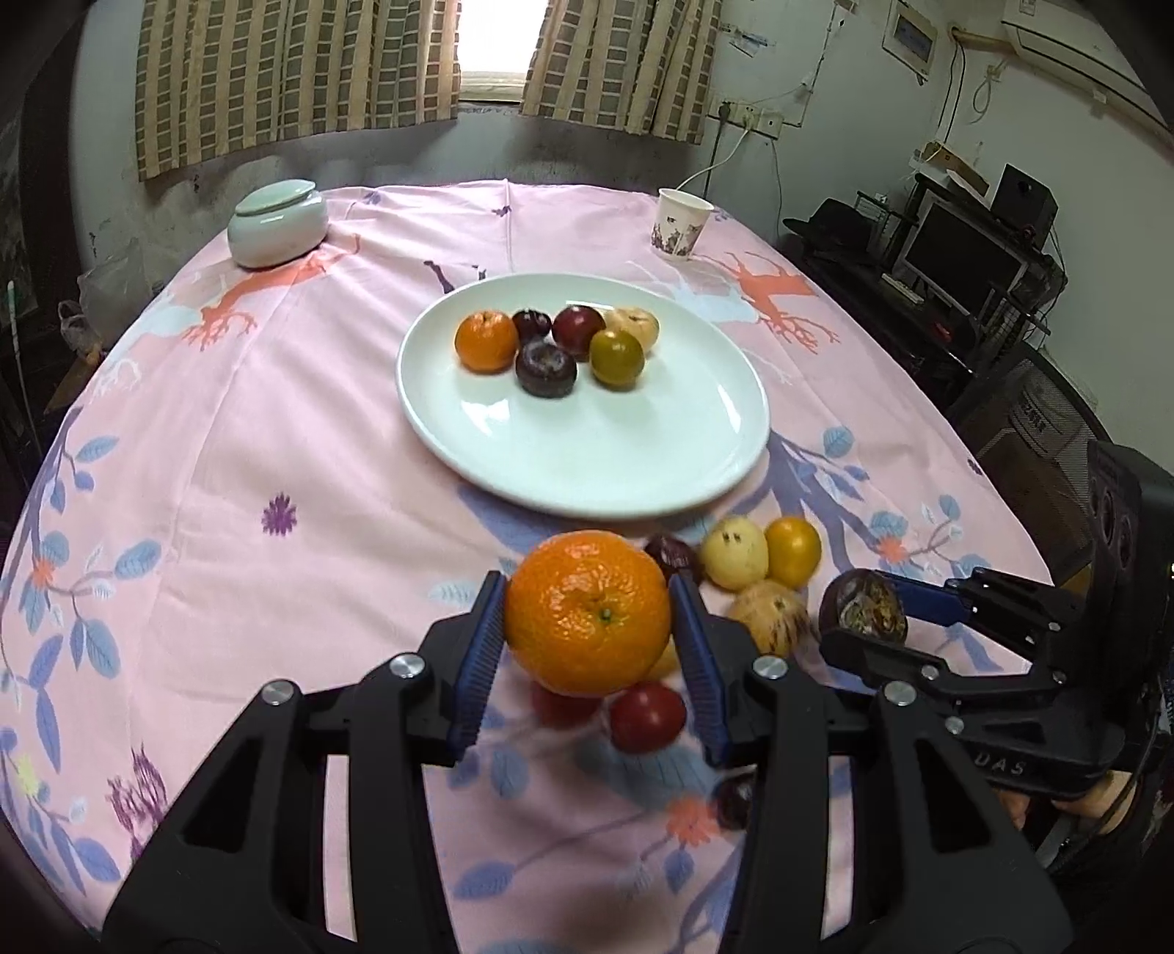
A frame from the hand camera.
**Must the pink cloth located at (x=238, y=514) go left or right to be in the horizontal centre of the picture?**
right

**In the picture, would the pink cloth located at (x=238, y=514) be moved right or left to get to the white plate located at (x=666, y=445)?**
right

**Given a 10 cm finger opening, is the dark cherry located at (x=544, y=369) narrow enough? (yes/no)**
yes

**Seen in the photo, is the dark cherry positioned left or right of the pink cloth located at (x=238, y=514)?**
right

